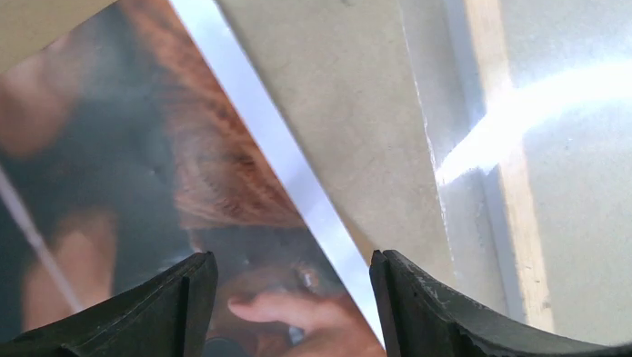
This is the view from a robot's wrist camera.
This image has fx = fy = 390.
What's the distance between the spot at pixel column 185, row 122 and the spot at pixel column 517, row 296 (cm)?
21.0 centimeters

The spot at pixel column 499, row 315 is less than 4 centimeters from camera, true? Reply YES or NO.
NO

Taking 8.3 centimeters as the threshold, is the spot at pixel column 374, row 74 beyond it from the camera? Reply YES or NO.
YES

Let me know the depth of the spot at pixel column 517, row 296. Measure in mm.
228 millimeters

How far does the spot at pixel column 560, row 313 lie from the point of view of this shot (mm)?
235 millimeters

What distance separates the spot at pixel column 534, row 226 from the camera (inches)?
8.5 inches

